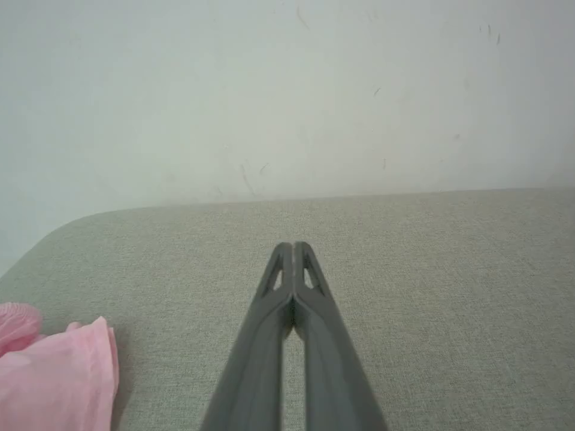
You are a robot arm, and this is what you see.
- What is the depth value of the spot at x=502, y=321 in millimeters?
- approximately 229 millimetres
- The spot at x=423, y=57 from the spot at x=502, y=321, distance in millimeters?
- approximately 394 millimetres
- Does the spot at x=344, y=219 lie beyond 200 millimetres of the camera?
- yes
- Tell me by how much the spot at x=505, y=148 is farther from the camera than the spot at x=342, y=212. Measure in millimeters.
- approximately 127 millimetres
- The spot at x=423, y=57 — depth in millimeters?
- approximately 438 millimetres
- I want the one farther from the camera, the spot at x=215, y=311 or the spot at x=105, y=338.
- the spot at x=215, y=311
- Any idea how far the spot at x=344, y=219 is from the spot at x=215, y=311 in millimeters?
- approximately 192 millimetres
